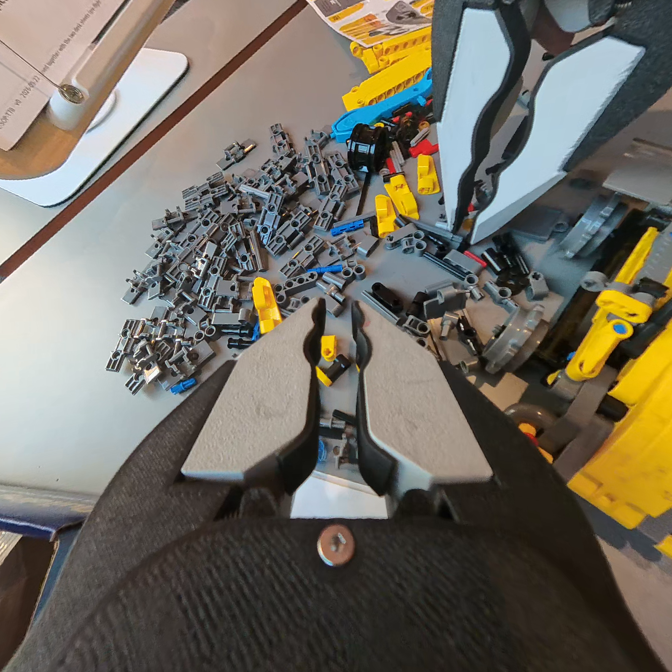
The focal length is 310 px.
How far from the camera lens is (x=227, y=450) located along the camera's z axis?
6.9 cm

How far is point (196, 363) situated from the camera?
0.20 meters

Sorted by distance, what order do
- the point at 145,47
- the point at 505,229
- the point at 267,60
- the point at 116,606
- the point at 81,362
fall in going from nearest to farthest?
the point at 116,606 → the point at 505,229 → the point at 81,362 → the point at 267,60 → the point at 145,47

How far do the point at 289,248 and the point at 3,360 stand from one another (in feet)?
0.78

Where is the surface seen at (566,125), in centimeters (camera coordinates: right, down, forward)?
(9.1, -8.3, 11.8)

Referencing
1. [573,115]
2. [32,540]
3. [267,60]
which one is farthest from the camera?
[267,60]

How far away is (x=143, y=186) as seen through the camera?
0.28 metres

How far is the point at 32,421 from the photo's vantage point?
0.21 meters

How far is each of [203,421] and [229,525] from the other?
29 mm

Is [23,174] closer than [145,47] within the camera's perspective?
Yes

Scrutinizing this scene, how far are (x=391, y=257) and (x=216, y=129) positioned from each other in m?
0.22

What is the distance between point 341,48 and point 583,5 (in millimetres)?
262

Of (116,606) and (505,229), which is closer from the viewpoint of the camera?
(116,606)

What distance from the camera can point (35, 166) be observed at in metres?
0.21

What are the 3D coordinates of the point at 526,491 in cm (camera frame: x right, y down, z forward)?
(3.8, 3.1, 6.1)

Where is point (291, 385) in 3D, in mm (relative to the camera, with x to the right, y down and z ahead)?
(-12, 14, 87)

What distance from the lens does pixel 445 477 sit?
0.209 feet

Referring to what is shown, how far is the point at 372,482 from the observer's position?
3.02 inches

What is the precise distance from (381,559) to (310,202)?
9.03 inches

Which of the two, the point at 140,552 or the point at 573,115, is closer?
the point at 140,552

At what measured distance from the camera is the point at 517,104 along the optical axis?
0.746ft

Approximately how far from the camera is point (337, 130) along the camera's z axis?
245 mm

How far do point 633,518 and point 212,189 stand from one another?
313mm
